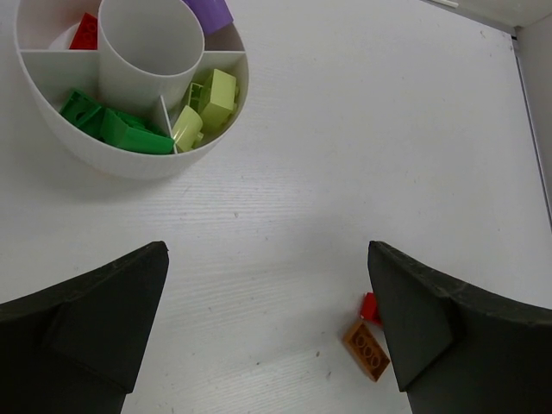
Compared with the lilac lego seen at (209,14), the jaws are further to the right in the image.
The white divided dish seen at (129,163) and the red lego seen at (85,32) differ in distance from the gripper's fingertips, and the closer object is the white divided dish.
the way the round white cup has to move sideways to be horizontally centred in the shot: right.
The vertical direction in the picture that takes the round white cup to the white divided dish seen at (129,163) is down.
